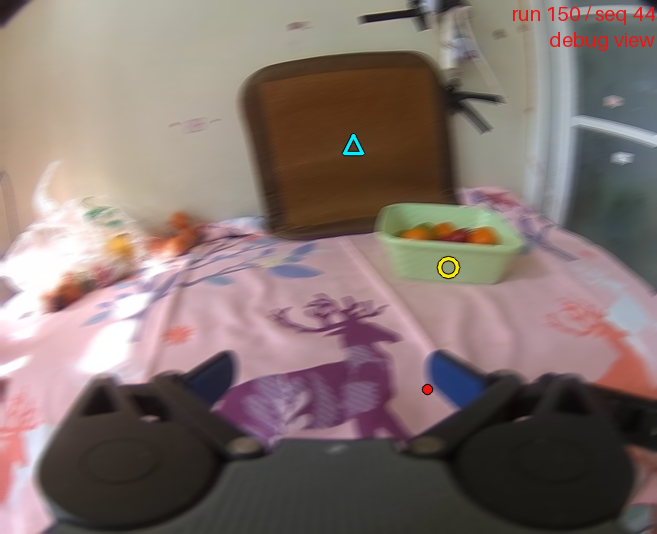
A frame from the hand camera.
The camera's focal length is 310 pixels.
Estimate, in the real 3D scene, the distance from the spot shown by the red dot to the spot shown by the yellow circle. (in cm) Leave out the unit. 15.7
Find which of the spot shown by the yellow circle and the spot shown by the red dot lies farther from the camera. spot shown by the yellow circle
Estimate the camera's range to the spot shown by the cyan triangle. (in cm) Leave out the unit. 50.9
